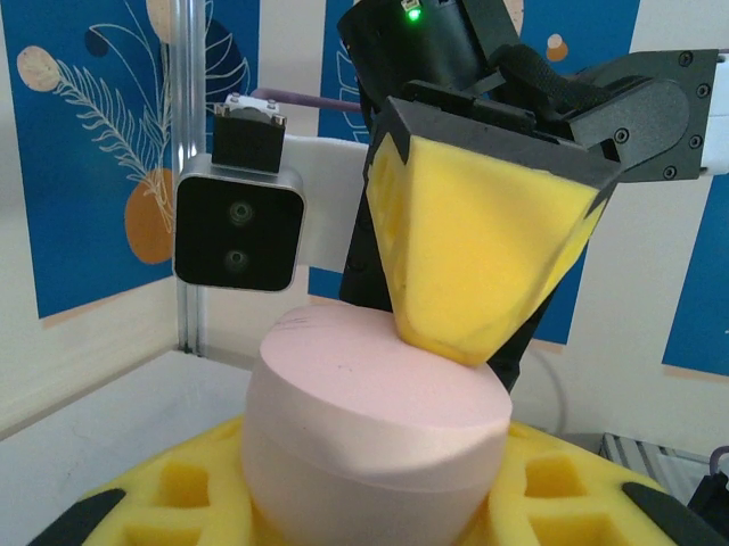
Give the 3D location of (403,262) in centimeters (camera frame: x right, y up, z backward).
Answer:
(0.6, 0.1, -7.4)

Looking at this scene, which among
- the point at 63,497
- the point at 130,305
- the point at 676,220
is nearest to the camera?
the point at 63,497

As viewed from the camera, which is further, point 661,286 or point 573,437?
point 573,437

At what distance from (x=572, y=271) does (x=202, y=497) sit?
63.9 cm

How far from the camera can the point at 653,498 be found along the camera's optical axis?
0.199 ft

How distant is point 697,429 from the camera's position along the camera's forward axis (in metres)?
0.62

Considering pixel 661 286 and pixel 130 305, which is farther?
pixel 130 305

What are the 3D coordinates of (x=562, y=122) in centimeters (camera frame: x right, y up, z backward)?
(8.2, 6.2, -18.6)

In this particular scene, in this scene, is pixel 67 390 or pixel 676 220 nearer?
pixel 676 220

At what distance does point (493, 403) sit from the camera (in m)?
0.07

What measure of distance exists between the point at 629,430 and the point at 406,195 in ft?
2.38

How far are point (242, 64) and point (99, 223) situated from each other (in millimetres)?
336

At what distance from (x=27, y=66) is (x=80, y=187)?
15.2 centimetres

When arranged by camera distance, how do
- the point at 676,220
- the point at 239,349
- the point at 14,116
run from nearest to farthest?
1. the point at 14,116
2. the point at 676,220
3. the point at 239,349

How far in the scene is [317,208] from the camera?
16.2cm

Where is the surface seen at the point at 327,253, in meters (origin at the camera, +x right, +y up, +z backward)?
(-0.014, 0.007, -0.167)

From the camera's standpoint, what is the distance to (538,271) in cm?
7.0

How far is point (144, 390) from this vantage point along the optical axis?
2.192 feet

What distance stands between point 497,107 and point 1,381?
667mm

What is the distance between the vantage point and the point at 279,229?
154mm

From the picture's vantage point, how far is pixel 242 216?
14.9cm

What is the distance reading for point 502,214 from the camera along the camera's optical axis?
7.2cm

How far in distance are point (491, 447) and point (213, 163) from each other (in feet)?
0.40
